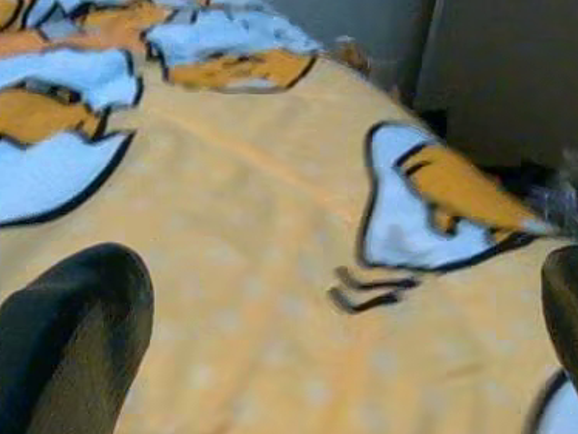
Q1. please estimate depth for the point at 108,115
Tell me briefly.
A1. From the lens, the point at 108,115 is about 424 mm away.

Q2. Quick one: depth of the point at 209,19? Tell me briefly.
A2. The range from the camera to the point at 209,19 is 638 mm.

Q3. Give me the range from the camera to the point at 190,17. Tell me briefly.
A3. Measured from the camera, the point at 190,17 is 644 mm away.

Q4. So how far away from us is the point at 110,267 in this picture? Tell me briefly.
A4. From the viewpoint of this photo, the point at 110,267 is 92 mm away.

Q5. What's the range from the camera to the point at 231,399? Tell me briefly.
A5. The point at 231,399 lies at roughly 243 mm from the camera.

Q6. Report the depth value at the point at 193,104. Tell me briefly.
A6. The point at 193,104 has a depth from the camera of 454 mm.

